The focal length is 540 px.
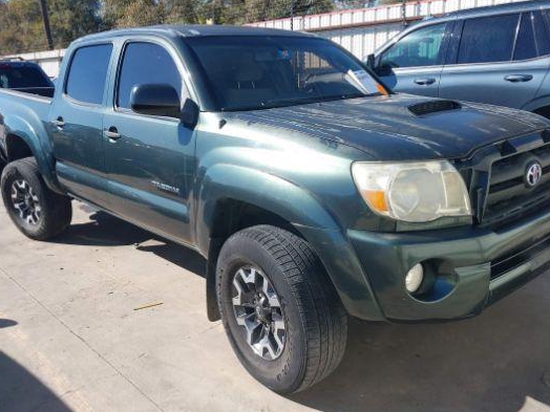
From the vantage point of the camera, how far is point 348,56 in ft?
13.6

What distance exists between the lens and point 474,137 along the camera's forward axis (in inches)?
100

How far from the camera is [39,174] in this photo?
503 centimetres

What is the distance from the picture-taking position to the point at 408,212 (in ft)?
7.57

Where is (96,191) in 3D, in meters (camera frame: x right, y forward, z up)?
(-1.37, 4.18, 0.11)

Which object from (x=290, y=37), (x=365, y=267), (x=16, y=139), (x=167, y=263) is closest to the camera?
(x=365, y=267)

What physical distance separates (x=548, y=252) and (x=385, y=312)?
39.2 inches

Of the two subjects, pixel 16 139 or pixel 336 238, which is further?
pixel 16 139

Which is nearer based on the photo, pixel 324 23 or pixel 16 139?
pixel 16 139

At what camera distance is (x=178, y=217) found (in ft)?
11.0

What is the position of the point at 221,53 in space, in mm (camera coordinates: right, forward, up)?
(-335, 3411, 964)

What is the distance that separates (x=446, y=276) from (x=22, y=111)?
433 centimetres

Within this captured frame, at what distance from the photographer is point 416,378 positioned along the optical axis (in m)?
2.89

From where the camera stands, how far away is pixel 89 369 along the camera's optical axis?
3.15 metres

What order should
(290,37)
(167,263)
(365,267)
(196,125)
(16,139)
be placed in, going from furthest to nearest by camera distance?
(16,139) > (167,263) > (290,37) > (196,125) > (365,267)

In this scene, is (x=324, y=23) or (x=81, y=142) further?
(x=324, y=23)

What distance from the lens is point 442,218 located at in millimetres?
2330

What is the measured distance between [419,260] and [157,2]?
33.9m

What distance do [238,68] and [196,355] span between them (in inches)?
70.1

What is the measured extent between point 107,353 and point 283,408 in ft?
3.95

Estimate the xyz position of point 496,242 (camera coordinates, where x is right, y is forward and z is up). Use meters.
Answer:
(0.98, 2.36, -0.16)

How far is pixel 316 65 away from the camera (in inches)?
148

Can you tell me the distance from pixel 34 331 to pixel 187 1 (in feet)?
102
